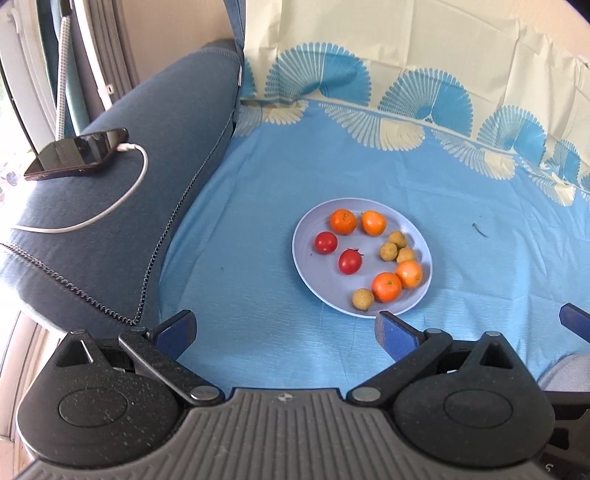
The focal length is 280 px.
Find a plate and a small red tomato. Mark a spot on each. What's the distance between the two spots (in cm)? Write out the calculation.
Plate: pixel (335, 287), depth ≈ 33.5 cm
Small red tomato: pixel (326, 242), depth ≈ 35.3 cm
Difference across the image ≈ 5.7 cm
Depth difference = 35.3 - 33.5 = 1.8 cm
Straight-line distance = sqrt(difference across the image^2 + depth difference^2) = sqrt(5.7^2 + 1.8^2) = 6.0 cm
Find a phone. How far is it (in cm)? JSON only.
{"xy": [84, 154], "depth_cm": 23.7}
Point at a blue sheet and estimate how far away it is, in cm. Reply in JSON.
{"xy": [507, 277], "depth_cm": 34.4}
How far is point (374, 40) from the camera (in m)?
0.47
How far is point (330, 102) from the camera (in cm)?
57.5
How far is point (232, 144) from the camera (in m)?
0.52
